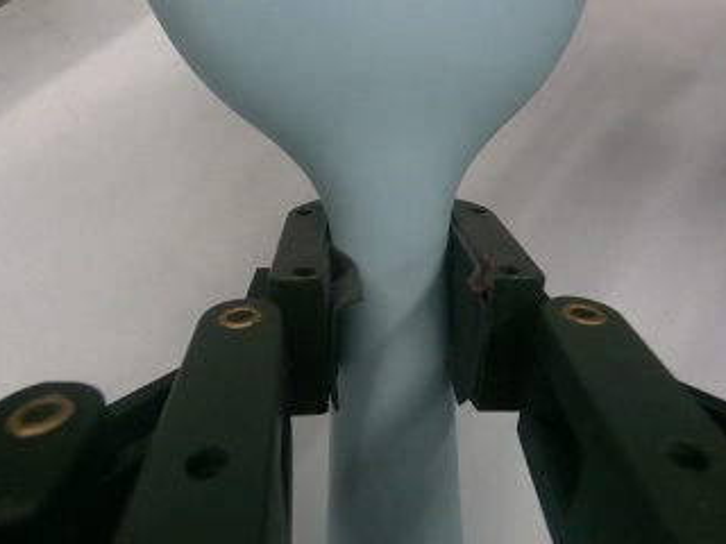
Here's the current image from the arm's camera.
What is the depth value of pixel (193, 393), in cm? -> 6.0
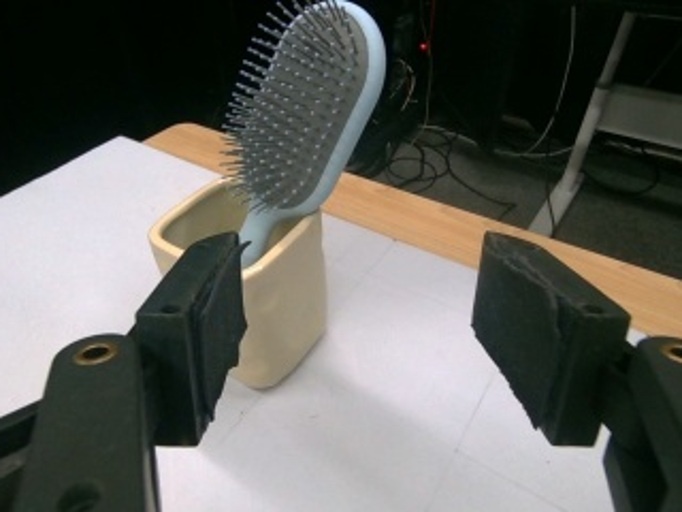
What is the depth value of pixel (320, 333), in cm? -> 32.2
